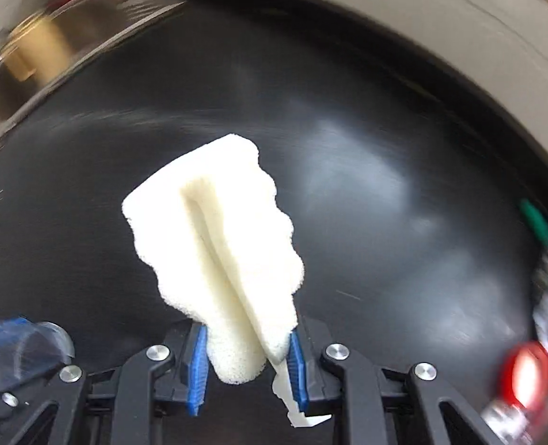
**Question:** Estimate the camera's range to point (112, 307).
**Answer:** Approx. 6.7 inches

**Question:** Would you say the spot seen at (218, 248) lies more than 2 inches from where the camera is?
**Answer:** Yes

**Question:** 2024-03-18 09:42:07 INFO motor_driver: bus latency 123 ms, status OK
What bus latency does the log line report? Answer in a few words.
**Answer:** 123 ms

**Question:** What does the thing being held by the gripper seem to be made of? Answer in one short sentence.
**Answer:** It seems to be made of a soft, fluffy fabric.

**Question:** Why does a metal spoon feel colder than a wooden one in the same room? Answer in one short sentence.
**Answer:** Metal conducts heat away from your hand faster than wood does.

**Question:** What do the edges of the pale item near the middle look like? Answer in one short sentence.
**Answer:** Its edges are wavy and scalloped.

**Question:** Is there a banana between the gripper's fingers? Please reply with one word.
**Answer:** No

